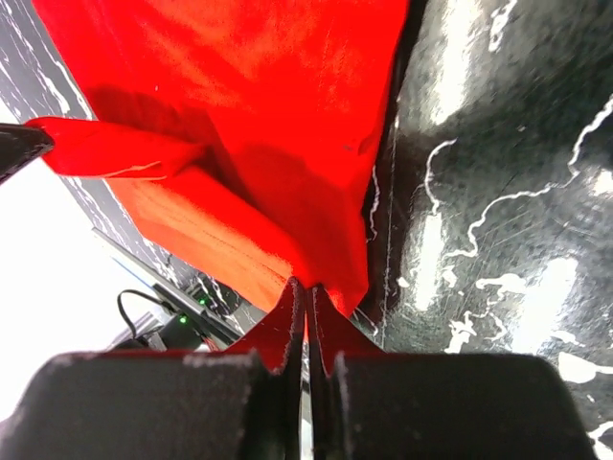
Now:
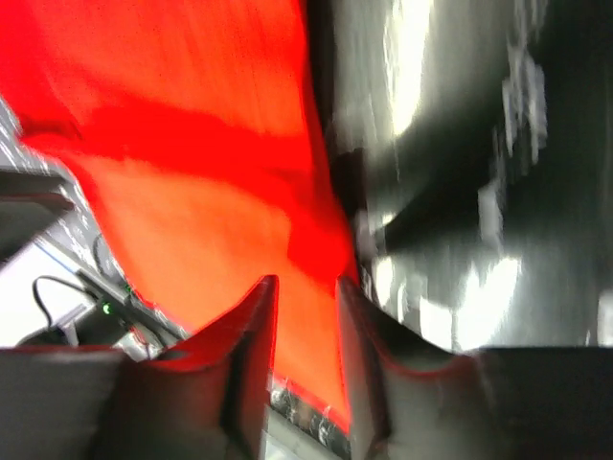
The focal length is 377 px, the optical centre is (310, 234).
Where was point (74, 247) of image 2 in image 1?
[154, 264]
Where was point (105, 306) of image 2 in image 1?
[183, 318]
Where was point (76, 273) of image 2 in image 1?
[152, 287]
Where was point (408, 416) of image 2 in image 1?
on the gripper
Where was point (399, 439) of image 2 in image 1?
on the gripper
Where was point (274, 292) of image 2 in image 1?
on the gripper
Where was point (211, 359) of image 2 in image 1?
on the gripper
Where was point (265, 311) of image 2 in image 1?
on the gripper
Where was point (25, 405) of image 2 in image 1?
on the gripper
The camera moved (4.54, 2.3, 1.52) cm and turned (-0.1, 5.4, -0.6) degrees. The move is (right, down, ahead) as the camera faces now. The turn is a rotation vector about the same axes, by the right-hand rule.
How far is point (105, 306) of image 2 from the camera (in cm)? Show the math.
Same point in image 1: (183, 318)
Lens distortion: small
Without the rotation = (183, 318) rotated by (0.1, -5.4, 0.6) degrees = (141, 319)
Shift in x = 141 − 105 = 36 px
Pixels from centre = 141 − 310 = -169 px
Depth = (focal length × move right − pixels from centre × move ahead) ÷ shift = (377 × 4.54 − (-169) × 1.52) ÷ 36 = (1711.58 − (-256.88)) ÷ 36 = 1968.46 ÷ 36 = 54.7 cm
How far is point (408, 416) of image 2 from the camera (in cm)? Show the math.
Same point in image 1: it moves with the camera, so can't triangulate
Estimated depth ≈ 5.4 cm
